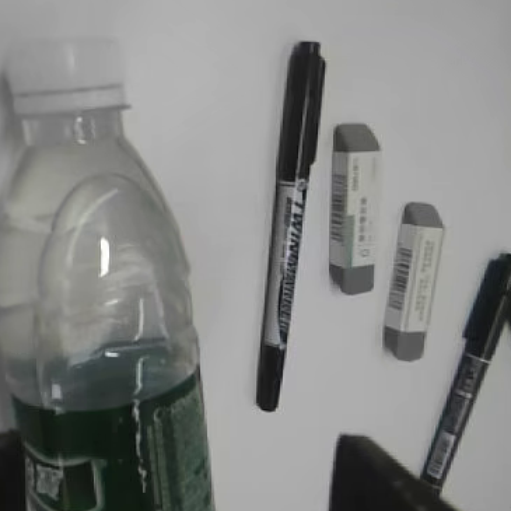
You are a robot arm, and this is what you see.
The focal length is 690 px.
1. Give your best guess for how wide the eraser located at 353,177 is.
about 0.7 inches
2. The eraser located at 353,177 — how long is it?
about 2.6 inches
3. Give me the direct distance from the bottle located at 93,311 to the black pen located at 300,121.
about 4.5 inches
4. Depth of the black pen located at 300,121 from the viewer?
about 9.8 inches
